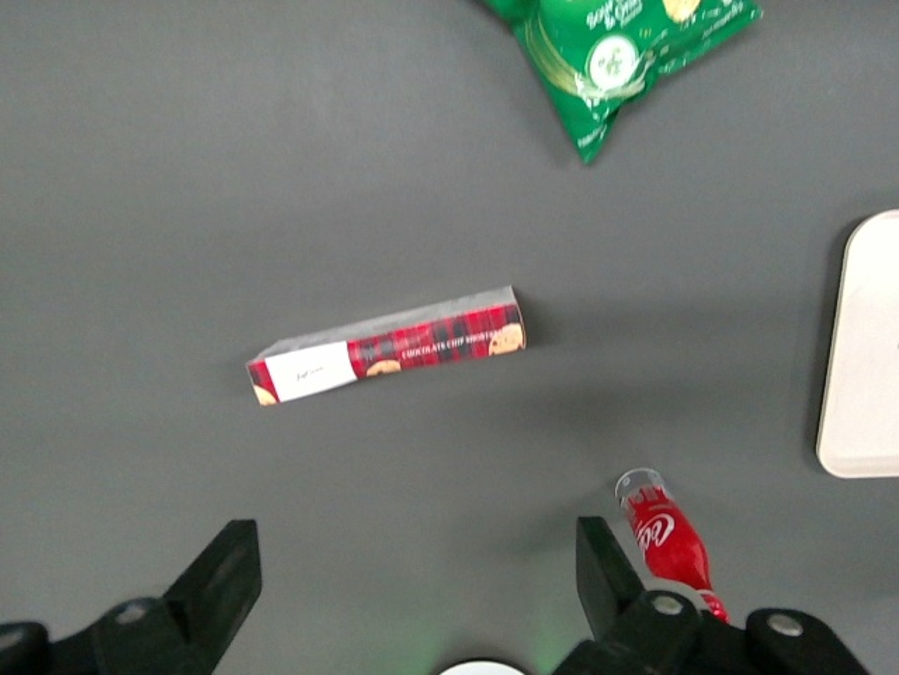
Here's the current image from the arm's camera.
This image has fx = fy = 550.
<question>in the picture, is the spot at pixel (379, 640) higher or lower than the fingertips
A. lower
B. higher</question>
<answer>A</answer>
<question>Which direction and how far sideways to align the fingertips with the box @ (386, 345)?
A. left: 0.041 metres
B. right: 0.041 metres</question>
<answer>A</answer>
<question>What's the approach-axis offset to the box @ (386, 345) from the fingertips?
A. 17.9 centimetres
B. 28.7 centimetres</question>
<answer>B</answer>
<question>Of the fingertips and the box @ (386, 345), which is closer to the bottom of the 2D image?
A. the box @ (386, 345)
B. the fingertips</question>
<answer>B</answer>
